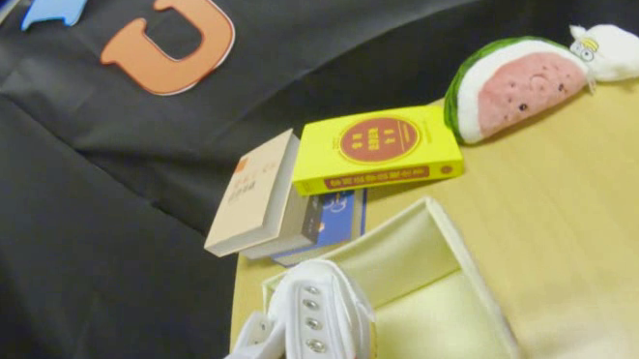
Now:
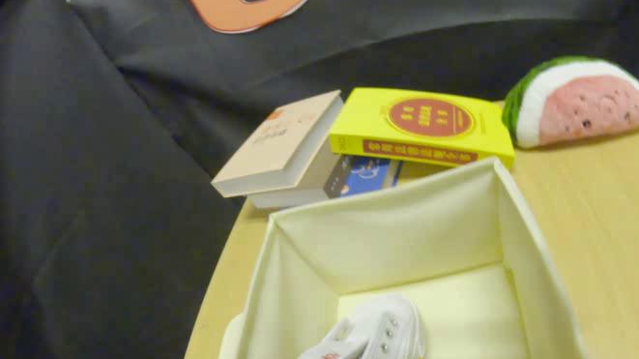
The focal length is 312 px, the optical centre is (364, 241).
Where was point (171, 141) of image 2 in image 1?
[153, 208]
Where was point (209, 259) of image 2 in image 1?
[223, 306]
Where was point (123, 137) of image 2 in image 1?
[108, 216]
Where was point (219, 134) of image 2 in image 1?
[196, 191]
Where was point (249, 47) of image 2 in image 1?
[196, 104]
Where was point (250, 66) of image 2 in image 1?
[201, 122]
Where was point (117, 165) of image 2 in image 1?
[112, 243]
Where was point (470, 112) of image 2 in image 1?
[414, 123]
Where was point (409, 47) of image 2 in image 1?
[341, 70]
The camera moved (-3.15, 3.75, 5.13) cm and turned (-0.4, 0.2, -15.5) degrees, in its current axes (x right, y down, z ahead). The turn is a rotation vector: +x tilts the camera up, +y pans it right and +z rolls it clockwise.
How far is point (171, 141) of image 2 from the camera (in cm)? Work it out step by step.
Same point in image 1: (153, 208)
Lens distortion: too large to triangulate
Depth ≈ 68.4 cm
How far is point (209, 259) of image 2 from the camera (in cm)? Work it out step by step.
Same point in image 1: (223, 306)
Lens distortion: too large to triangulate
Depth ≈ 80.3 cm
